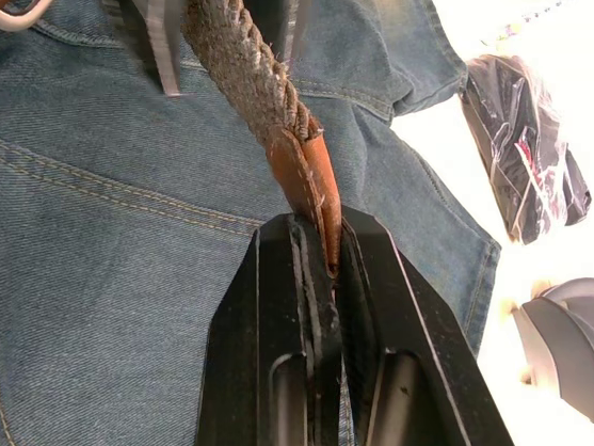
Give me the range from the camera to the spot at pixel <161, 275>. (Unit: cm) Roughly is fine. 19
At what distance from the camera does the spot at pixel <427, 32> appear, in cm? Roughly is fine. 41
Depth reading at the spot at pixel <397, 153>, in cm? Roughly is fine. 33
Depth to the spot at pixel <507, 139>, please. (Unit: cm) Roughly is fine. 44
What is the depth value of the spot at pixel <19, 67>, in cm? Roughly is fine. 16
